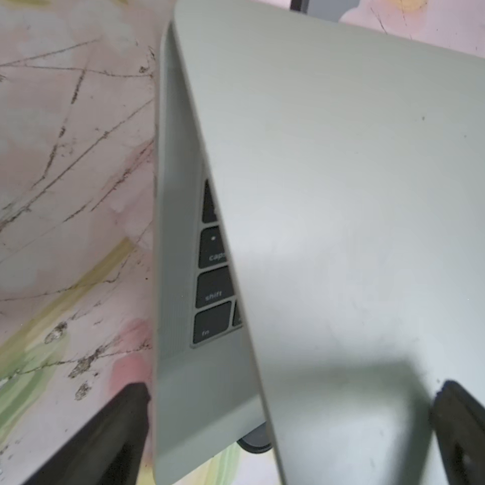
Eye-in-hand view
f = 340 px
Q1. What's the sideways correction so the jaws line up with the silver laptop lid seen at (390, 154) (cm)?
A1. right by 3.4 centimeters

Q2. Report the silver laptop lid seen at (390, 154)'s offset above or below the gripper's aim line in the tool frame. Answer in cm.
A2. up by 5.1 centimeters

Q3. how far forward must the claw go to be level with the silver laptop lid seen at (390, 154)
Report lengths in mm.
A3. roughly 50 millimeters

